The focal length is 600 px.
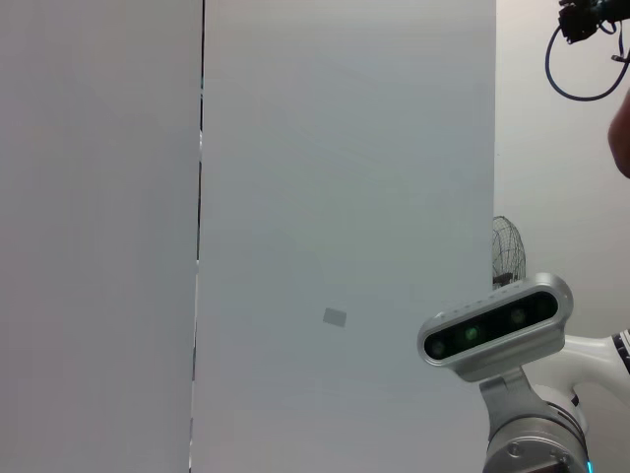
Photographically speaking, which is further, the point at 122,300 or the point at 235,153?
the point at 235,153

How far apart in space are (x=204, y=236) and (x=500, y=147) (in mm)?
1576

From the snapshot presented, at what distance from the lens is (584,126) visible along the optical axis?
82.35 inches

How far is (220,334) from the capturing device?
32.89 inches

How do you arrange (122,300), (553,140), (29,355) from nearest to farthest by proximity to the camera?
(29,355) < (122,300) < (553,140)

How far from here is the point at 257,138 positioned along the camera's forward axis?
0.848m

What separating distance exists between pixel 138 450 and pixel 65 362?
19.0cm

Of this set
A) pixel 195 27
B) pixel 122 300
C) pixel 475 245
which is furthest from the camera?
pixel 195 27

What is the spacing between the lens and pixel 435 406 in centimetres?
77.7

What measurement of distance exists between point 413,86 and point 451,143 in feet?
0.310

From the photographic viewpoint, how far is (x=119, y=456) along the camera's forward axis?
2.172 ft

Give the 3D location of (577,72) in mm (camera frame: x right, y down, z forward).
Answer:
(921, -572, 2077)

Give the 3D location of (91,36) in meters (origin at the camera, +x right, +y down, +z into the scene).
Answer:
(-0.219, -0.204, 0.610)

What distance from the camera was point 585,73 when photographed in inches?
81.52

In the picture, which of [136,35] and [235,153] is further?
[235,153]

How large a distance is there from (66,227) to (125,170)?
12.3 cm

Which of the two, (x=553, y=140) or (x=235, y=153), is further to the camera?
(x=553, y=140)

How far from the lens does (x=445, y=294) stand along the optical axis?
2.553 ft

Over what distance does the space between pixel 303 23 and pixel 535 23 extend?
1.561 metres

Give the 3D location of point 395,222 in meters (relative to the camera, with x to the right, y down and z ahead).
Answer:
(0.115, -0.023, 0.795)

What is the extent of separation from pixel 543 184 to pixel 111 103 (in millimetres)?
1856

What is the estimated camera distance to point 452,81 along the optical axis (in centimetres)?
79.8

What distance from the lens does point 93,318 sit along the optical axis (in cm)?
61.0
